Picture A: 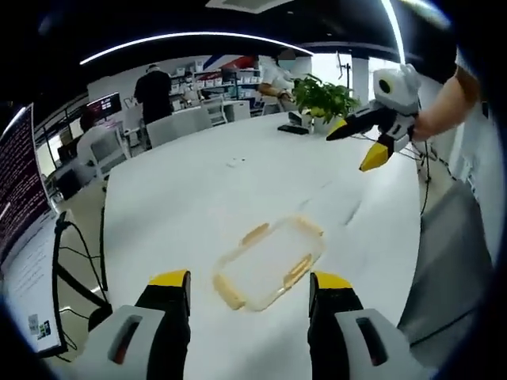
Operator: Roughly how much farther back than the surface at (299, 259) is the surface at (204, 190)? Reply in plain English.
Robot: The surface at (204, 190) sits 183 mm further back.
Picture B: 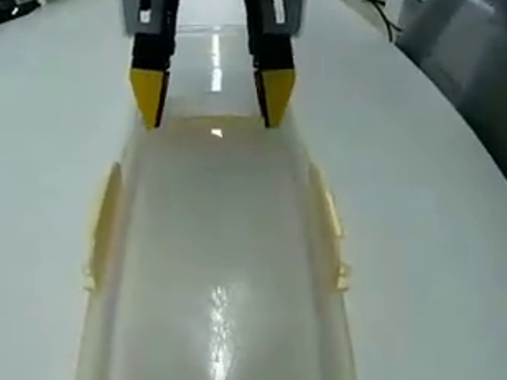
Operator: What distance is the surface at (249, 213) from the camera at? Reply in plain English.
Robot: Around 174 mm.
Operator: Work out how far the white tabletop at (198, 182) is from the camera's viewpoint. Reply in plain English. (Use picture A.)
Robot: The depth is 474 mm.
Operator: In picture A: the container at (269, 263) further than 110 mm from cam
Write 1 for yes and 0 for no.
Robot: 1
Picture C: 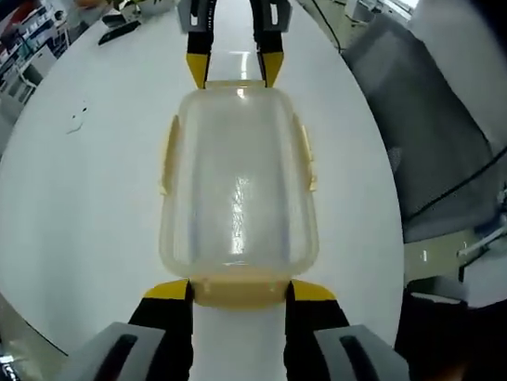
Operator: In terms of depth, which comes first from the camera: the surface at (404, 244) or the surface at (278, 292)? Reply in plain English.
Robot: The surface at (278, 292) is the nearer one.
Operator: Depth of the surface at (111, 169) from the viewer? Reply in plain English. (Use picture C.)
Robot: Around 241 mm.
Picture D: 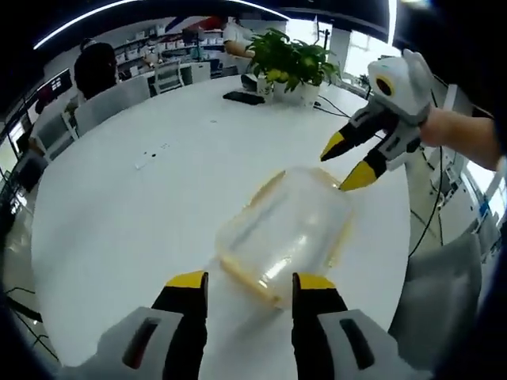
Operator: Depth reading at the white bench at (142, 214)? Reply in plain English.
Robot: Maybe 238 mm.
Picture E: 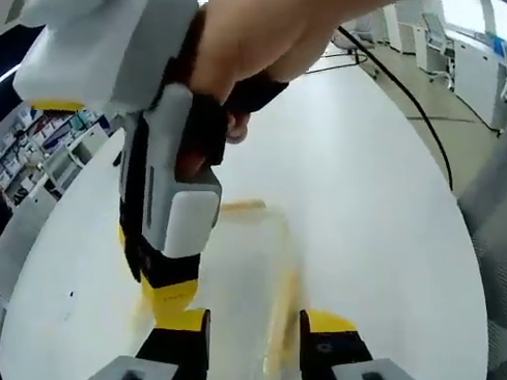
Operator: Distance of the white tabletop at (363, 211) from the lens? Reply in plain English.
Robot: Approximately 218 mm.
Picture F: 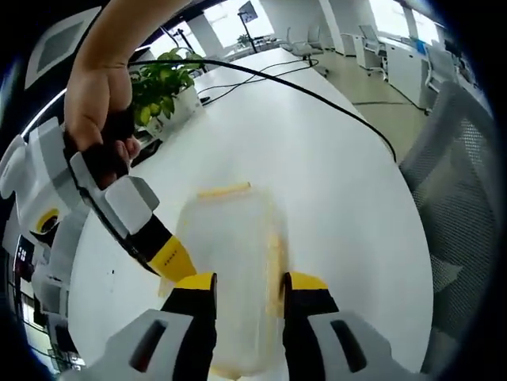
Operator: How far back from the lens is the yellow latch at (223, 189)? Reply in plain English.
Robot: The yellow latch at (223, 189) sits about 279 mm away.
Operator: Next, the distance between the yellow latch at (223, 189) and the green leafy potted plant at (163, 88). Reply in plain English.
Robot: Estimated: 456 mm.
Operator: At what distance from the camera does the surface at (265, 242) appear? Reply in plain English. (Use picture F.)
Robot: Roughly 203 mm.
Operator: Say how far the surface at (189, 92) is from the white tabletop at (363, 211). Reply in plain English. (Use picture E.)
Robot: About 213 mm, straight-line.
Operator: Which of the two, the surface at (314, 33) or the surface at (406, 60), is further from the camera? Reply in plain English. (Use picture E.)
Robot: Looks like the surface at (406, 60).
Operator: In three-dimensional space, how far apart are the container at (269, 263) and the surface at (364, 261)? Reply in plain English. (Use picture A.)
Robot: Roughly 172 mm in a straight line.
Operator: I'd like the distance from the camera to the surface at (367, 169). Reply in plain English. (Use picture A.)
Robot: Roughly 178 mm from the viewpoint.
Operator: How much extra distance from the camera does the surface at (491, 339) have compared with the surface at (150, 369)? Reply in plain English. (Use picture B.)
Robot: by 30 mm
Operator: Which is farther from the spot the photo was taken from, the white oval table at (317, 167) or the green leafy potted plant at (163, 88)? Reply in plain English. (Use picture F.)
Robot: The green leafy potted plant is more distant.
